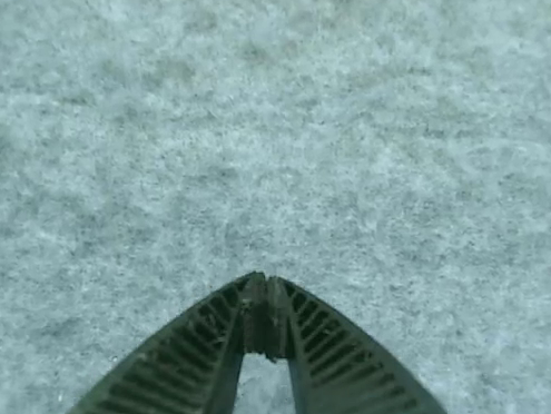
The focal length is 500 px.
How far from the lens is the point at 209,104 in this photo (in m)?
0.16

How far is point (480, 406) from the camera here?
151 millimetres

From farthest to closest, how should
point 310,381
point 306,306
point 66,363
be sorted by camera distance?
point 66,363
point 306,306
point 310,381

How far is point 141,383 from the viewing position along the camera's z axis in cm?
8.9

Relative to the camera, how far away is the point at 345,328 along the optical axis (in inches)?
4.15

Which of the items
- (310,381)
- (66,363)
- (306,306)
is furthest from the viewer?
(66,363)

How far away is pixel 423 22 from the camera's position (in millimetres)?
166

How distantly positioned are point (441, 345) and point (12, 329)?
12.9cm

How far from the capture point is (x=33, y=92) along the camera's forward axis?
16.2 centimetres

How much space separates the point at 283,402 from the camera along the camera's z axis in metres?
0.15

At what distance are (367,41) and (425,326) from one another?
9.4 centimetres

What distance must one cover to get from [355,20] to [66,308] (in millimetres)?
130

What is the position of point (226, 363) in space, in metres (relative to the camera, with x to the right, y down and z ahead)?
(-0.010, 0.031, 0.100)

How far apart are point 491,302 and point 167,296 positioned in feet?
0.33

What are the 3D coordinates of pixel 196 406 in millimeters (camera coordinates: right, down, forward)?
(-13, 33, 85)

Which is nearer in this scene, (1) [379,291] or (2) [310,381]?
(2) [310,381]

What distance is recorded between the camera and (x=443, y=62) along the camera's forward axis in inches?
6.50

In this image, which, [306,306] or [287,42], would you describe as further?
[287,42]

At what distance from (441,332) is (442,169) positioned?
5.1 cm

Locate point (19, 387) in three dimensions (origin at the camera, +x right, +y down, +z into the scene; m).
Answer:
(-0.074, 0.053, 0.152)

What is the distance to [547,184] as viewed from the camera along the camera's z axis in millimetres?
161

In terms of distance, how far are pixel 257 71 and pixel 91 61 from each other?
0.05 metres
